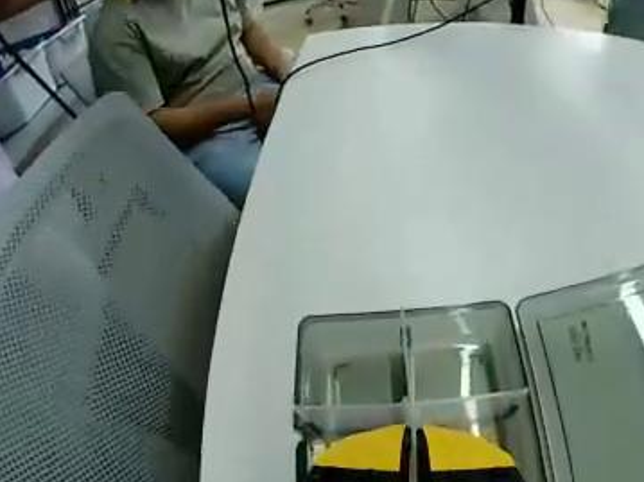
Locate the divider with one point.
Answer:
(408, 361)

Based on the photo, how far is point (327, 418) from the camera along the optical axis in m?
0.167

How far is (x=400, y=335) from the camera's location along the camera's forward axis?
0.686 feet

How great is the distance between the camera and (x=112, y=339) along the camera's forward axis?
0.226 m

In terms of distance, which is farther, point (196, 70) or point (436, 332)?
point (196, 70)

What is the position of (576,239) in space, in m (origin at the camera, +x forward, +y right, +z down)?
(0.251, 0.199, -0.004)

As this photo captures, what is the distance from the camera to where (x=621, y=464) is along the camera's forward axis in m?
0.112

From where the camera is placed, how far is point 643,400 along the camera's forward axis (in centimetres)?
12.4

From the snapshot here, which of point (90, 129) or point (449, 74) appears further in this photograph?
point (449, 74)

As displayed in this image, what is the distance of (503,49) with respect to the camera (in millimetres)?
501

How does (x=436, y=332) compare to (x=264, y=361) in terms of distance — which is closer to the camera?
(x=436, y=332)

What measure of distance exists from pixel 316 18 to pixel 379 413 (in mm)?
3800

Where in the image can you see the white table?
[515, 163]

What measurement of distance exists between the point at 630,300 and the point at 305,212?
256 millimetres

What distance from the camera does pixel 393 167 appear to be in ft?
1.125

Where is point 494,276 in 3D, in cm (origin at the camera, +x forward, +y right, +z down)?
(24.7, 12.1, 2.5)

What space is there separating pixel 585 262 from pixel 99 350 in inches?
14.01

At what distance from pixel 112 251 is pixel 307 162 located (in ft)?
0.679

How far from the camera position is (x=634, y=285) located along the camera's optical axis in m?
0.158
